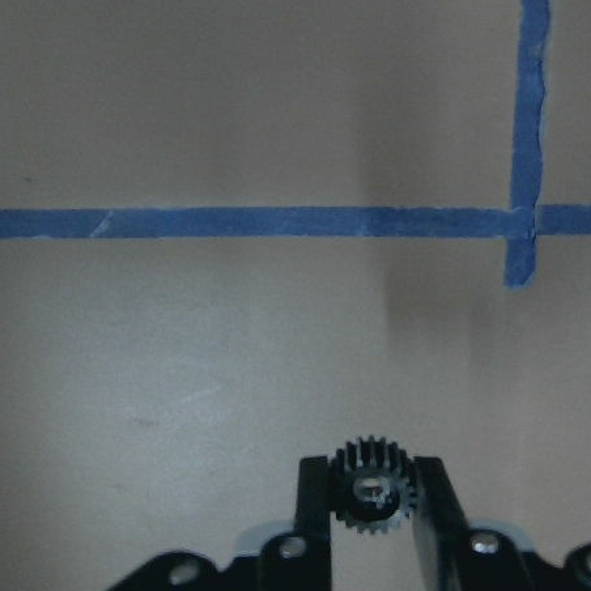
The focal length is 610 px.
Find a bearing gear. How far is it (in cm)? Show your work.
Location: (373, 476)
Edge pixels: (370, 437), (377, 531)
Size in pixels = sqrt((377 - 370)^2 + (531 - 437)^2) = 94 px
True size: about 2.3 cm
Depth = focal length * true size / size in pixels = 610 * 2.3 / 94 = 14.9 cm
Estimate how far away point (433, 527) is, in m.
0.126
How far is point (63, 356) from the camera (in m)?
0.218
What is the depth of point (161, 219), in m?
0.205
